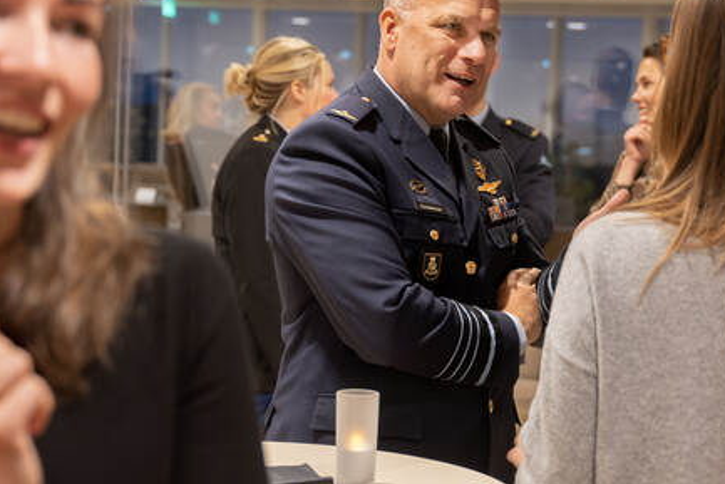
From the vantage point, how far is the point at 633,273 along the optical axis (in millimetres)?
1507

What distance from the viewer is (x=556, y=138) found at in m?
5.53

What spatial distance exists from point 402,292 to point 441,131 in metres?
0.44

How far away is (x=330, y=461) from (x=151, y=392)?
1.21m

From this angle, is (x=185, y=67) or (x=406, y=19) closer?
(x=406, y=19)

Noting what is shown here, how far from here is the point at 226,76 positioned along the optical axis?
16.7 feet

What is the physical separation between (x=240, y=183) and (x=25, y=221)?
2.94 metres

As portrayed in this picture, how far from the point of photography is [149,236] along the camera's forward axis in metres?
1.08

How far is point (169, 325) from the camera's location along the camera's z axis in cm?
103

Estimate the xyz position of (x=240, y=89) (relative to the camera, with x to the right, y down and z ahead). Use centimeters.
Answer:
(-43, -54, 456)

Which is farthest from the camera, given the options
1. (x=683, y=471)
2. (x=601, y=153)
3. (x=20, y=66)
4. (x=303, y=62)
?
(x=601, y=153)

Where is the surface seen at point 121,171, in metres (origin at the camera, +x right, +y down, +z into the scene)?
(-1.09, -0.32, 5.79)

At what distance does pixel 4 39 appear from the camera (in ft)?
3.05

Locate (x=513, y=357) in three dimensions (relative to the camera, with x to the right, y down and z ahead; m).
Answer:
(0.28, 0.21, 2.36)

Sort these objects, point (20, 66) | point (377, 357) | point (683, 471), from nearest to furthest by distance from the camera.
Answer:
point (20, 66)
point (683, 471)
point (377, 357)

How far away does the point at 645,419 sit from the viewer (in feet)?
4.95

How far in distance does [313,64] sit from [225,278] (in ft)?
10.4

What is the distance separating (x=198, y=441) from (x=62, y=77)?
0.98 feet

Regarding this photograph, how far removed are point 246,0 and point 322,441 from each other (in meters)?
3.47

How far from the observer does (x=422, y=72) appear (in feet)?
8.09

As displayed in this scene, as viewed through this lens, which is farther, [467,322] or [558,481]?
[467,322]

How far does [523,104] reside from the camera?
5511 millimetres

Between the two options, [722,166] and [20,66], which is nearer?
[20,66]
